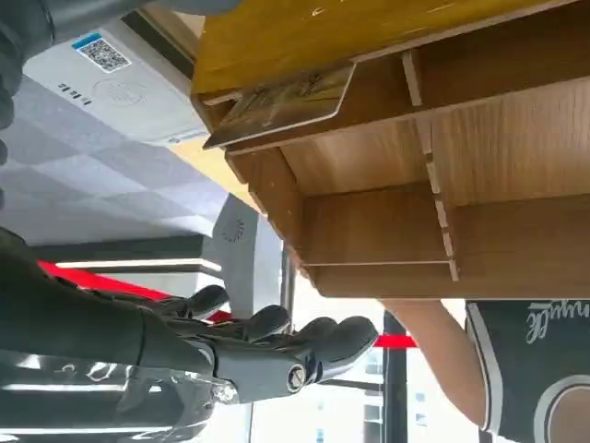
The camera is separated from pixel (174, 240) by 366.9 cm.
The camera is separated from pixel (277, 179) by 26.0 cm.
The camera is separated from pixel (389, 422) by 316.6 cm.
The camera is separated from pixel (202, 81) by 19.1 cm.
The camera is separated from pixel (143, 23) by 22.3 cm.
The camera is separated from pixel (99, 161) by 224.7 cm.
